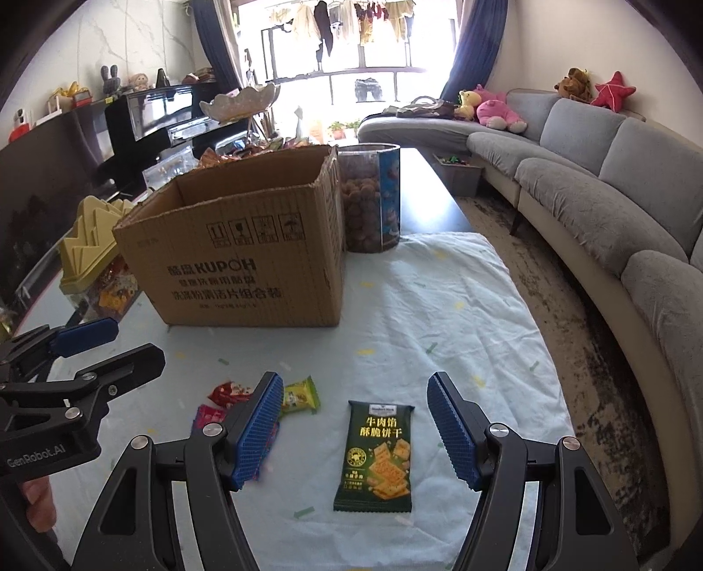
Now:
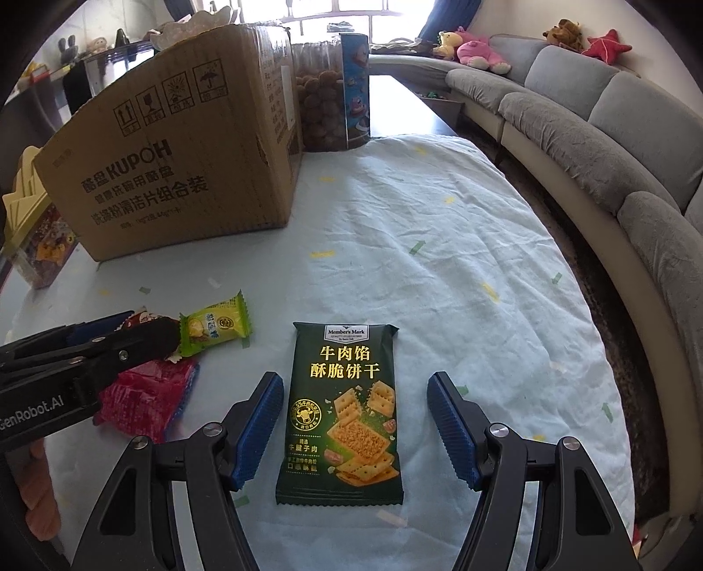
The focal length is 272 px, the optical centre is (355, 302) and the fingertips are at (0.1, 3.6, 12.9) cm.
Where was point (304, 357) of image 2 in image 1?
[356, 423]
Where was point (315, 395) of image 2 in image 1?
[362, 445]
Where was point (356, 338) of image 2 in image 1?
[388, 413]
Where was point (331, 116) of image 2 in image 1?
[370, 224]
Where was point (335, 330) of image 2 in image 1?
[375, 407]
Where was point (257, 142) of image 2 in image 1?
[324, 274]
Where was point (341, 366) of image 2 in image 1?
[379, 429]
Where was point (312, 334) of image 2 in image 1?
[361, 409]
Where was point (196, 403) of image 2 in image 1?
[277, 450]
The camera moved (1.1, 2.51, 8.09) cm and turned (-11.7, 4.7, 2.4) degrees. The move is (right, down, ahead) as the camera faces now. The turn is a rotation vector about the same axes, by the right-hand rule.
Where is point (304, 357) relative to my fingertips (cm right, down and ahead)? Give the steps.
In image 1: (356, 423)
Lens distortion: small
Corrected for the turn = (356, 423) rotated by (11.7, -4.7, -2.4) degrees = (338, 362)
Parallax in x = 338 - 304 = 34 px
Pixels from centre = 338 - 355 = -17 px
Depth = (focal length · move right - pixels from centre · move ahead) / parallax = (272 · 1.1 - (-17) · 8.09) / 34 = (299.2 - (-137.53)) / 34 = 436.73 / 34 = 12.8 cm
Right of the camera = (x - centre x) · depth / focal length = (304 - 355) · 12.8 / 272 = -2.4 cm
Down from the camera = (y - centre y) · depth / focal length = (357 - 302) · 12.8 / 272 = 2.6 cm
From the fingertips = (right, down, depth) - fingertips = (-2.4, 2.6, 12.8) - (0.1, 3.6, 12.9) = (-2.5, -1.0, -0.1) cm
Would the fingertips close on that exact spot? maybe
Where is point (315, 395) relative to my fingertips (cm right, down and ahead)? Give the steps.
In image 1: (362, 445)
Lens distortion: too large to triangulate
Estimated depth ≈ 11.1 cm
Right of the camera ≈ -1.7 cm
Down from the camera ≈ 4.0 cm
From the fingertips = (right, down, depth) - fingertips = (-1.7, 4.0, 11.1) - (0.1, 3.6, 12.9) = (-1.8, 0.4, -1.8) cm
Would the fingertips close on that exact spot? yes
